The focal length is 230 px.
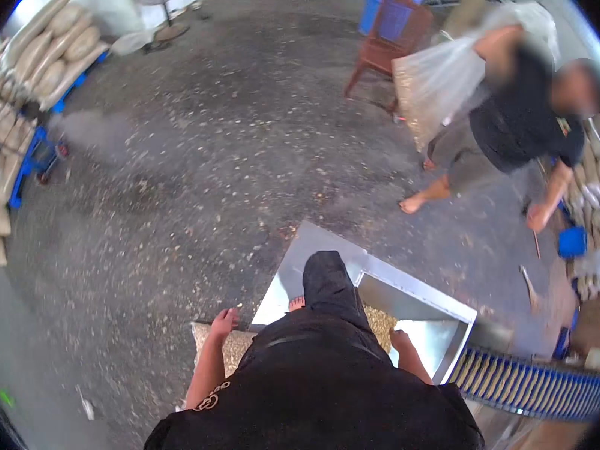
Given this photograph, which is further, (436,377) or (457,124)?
(436,377)

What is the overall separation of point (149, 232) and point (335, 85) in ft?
5.618

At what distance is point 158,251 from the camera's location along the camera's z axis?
1.249m

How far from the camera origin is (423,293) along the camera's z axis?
4.617 ft

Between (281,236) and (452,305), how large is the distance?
55.16 inches

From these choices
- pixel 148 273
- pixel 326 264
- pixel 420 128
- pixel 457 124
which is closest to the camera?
pixel 326 264

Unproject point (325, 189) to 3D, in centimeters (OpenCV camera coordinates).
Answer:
(15.9, -22.2, 145.7)

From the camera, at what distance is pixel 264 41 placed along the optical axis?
4.894ft

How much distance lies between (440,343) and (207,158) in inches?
91.08

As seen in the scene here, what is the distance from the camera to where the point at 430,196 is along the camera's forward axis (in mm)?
1289

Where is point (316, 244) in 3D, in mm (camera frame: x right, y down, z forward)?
(97, 117, 1393)

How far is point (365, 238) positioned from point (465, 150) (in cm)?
83.0

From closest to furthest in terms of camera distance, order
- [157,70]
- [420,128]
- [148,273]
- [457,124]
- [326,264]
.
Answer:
[326,264] < [457,124] < [420,128] < [148,273] < [157,70]

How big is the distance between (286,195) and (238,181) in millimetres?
314

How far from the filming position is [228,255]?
1327mm

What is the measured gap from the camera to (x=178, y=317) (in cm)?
119.3

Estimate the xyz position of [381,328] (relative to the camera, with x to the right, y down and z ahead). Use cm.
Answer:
(67.5, 85.4, 168.6)

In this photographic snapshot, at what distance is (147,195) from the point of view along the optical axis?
130.2cm

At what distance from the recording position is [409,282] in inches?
55.46

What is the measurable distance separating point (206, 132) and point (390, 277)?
62.15 inches

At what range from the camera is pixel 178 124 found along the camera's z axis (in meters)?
1.389

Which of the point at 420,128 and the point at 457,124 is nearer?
the point at 457,124

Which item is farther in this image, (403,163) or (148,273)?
(403,163)
